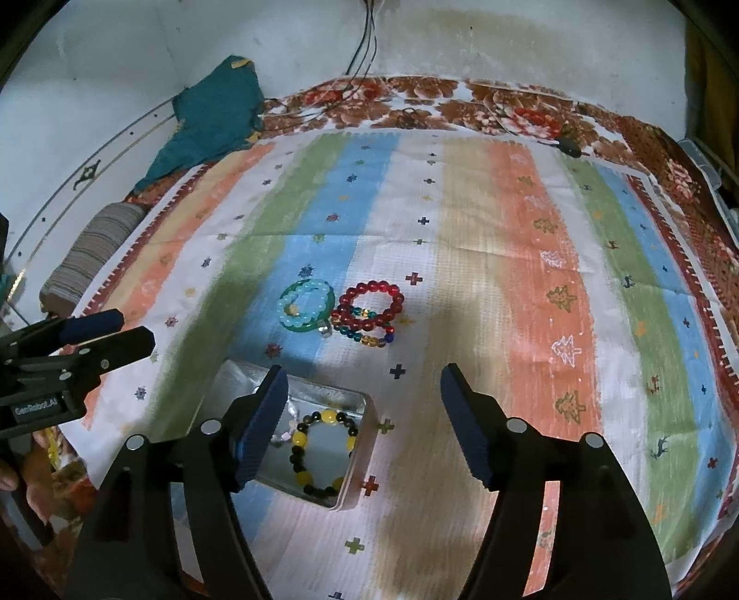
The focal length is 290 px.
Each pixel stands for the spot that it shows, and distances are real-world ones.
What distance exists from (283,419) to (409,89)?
929 millimetres

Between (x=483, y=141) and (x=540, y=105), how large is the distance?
32.8 cm

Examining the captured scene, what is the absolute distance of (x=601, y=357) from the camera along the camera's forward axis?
0.24m

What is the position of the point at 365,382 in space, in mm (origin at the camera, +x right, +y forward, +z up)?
(-3, 273, -80)

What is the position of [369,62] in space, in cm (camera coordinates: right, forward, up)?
(0.3, 70.1, 80.3)

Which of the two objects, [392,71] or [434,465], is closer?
[434,465]

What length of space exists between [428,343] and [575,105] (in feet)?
3.13

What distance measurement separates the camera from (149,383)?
0.945 ft

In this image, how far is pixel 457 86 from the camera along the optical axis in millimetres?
650

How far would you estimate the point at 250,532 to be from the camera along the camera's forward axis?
0.570ft

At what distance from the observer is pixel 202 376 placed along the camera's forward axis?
289 mm

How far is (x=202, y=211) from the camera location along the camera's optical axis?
1.702 feet

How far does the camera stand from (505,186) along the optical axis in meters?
0.43

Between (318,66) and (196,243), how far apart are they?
0.79m

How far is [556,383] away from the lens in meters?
0.24

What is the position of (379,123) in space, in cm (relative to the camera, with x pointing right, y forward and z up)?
(2.8, 65.2, 47.7)

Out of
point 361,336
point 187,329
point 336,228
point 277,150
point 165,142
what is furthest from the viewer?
point 165,142

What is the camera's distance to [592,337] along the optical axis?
0.26m

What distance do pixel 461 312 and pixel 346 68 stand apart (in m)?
0.94

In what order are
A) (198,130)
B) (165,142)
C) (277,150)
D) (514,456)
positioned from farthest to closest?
1. (165,142)
2. (198,130)
3. (277,150)
4. (514,456)

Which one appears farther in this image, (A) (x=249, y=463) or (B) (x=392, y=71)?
(B) (x=392, y=71)

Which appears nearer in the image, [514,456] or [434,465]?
[514,456]

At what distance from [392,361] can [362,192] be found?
1.007 ft
